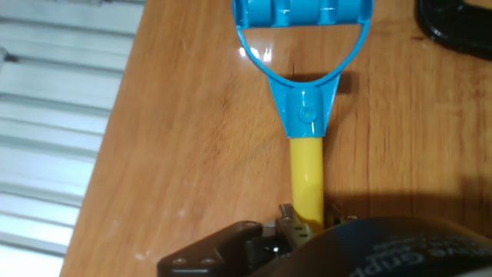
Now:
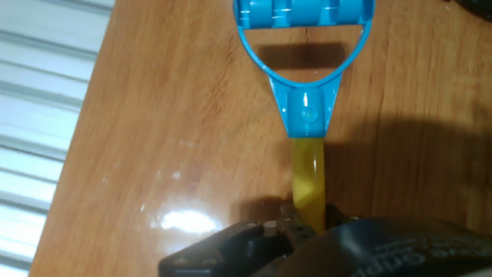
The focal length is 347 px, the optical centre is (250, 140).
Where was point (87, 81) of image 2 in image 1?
[102, 135]
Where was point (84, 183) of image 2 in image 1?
[98, 226]
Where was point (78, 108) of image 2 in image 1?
[93, 159]
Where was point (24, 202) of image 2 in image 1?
[44, 247]
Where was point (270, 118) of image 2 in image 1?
[265, 155]
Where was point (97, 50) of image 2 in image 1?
[111, 108]
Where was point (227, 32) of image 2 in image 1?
[223, 83]
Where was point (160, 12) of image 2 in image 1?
[164, 71]
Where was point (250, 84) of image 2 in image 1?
[245, 126]
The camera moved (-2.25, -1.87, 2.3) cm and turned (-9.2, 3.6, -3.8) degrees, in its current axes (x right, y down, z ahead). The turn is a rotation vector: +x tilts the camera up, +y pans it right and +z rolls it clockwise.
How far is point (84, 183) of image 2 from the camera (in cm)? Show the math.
In image 1: (98, 226)
Lens distortion: small
Without the rotation = (98, 226) rotated by (9.2, -3.6, 3.8) degrees = (72, 159)
Parallax in y = 159 - 183 = -24 px
Pixels from centre = 159 - 140 = 19 px
Depth = (focal length * move down - pixels from centre * move ahead) / parallax = (347 * (-1.87) - 19 * 2.3) / (-24) = (-648.89 - 43.7) / (-24) = -692.59 / (-24) = 28.9 cm
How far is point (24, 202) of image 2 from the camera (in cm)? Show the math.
In image 1: (44, 247)
Lens distortion: small
Without the rotation = (44, 247) rotated by (9.2, -3.6, 3.8) degrees = (16, 177)
Parallax in y = 177 - 202 = -25 px
Pixels from centre = 177 - 140 = 37 px
Depth = (focal length * move down - pixels from centre * move ahead) / parallax = (347 * (-1.87) - 37 * 2.3) / (-25) = (-648.89 - 85.1) / (-25) = -733.99 / (-25) = 29.4 cm
